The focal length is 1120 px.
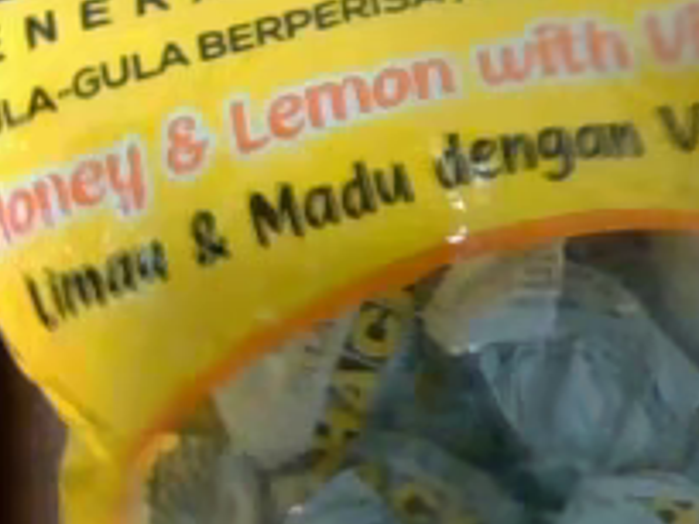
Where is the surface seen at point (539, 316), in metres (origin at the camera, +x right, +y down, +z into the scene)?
(0.015, 0.004, 0.090)

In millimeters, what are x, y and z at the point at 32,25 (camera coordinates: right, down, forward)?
(-26, -20, 105)

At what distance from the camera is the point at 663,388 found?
0.288 ft

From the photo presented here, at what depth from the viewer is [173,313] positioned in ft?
0.312

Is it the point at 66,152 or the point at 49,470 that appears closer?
the point at 66,152

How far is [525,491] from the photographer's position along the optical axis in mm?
89

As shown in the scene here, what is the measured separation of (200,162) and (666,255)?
0.128 ft

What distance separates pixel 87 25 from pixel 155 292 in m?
0.025

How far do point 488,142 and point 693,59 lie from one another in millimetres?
19

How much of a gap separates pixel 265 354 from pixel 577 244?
0.026 m

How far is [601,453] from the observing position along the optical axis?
88 mm

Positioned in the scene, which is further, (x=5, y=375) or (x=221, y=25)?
(x=5, y=375)

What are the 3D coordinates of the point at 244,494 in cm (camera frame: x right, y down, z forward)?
(-0.8, 1.9, 9.3)

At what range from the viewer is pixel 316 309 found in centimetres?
9.2

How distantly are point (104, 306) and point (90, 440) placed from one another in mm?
11

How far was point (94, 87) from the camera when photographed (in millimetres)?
101

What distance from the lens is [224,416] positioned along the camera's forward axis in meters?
0.093

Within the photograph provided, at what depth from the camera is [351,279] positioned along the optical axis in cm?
9.2

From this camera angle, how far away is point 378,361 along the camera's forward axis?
0.091 meters

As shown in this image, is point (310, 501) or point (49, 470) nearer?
point (310, 501)
